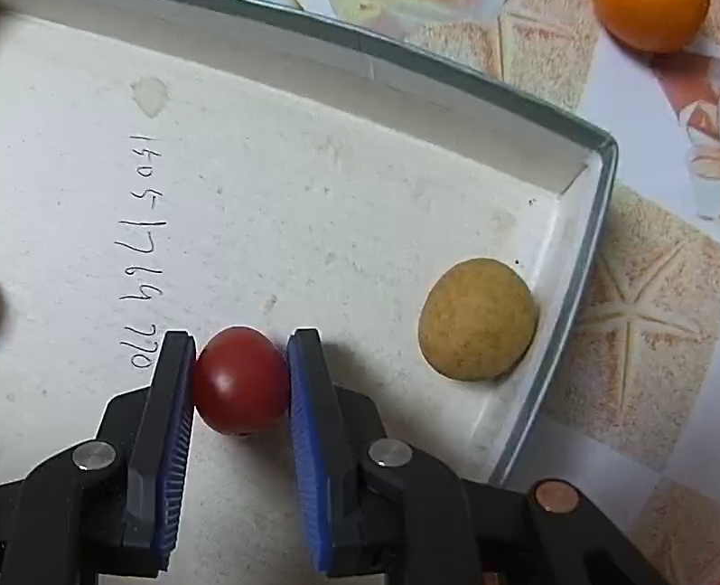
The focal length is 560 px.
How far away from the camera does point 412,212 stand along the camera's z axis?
13.7cm

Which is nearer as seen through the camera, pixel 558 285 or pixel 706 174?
pixel 558 285

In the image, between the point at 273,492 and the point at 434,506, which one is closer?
the point at 434,506

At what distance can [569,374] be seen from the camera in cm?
13.6

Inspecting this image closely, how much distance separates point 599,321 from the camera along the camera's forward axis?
13.7 cm

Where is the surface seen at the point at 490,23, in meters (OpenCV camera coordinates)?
(0.041, -0.075, 0.145)

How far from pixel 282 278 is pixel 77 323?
5.7 centimetres

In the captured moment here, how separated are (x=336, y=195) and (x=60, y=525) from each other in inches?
3.95

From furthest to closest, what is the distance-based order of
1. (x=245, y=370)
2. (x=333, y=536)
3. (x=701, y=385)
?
(x=701, y=385) → (x=245, y=370) → (x=333, y=536)

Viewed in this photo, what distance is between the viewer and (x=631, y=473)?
0.132 meters

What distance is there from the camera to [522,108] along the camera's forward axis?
10.9 centimetres

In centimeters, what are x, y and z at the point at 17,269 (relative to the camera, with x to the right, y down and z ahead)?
(-9.7, -0.4, 13.7)

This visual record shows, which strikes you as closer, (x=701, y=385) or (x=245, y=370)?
(x=245, y=370)

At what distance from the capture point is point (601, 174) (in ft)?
0.349

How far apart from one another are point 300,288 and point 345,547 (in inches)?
2.95

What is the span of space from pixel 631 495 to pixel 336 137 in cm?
12.6

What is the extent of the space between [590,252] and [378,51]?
6.1cm

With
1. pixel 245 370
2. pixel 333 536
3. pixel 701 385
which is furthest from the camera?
pixel 701 385

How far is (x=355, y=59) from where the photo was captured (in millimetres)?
117

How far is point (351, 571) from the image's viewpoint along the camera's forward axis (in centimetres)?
7.4

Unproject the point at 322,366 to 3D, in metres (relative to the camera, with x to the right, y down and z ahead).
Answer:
(-0.007, 0.015, 0.108)

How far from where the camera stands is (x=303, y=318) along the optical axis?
0.134 m

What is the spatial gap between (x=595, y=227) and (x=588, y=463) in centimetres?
6.5
